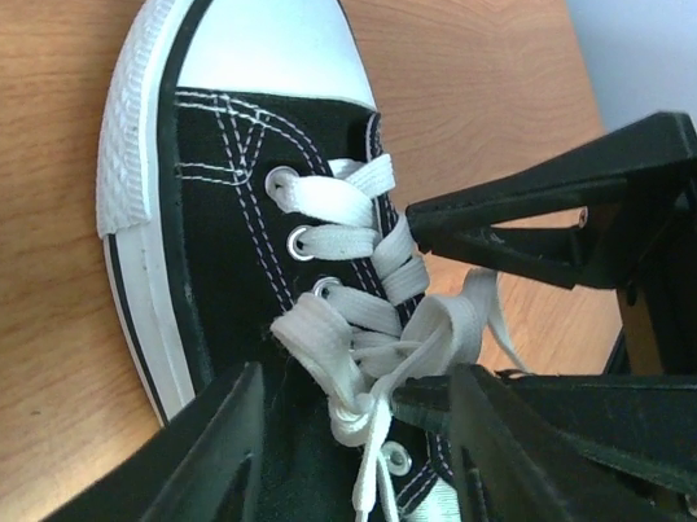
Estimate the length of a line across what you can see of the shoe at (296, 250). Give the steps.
Real size ~ 7.8 cm
Opposite edges: (129, 345), (389, 198)
Size in pixels = sqrt((389 - 129)**2 + (345 - 198)**2) = 299 px
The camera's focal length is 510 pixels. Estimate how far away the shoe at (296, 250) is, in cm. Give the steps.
Distance from the camera = focal length * real size / size in pixels = 510 * 7.8 / 299 = 13.3 cm
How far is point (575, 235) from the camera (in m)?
0.168
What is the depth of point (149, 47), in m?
0.125
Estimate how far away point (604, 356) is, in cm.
41.3
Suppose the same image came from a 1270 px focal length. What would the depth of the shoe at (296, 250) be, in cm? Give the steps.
Distance from the camera = focal length * real size / size in pixels = 1270 * 7.8 / 299 = 33.1 cm
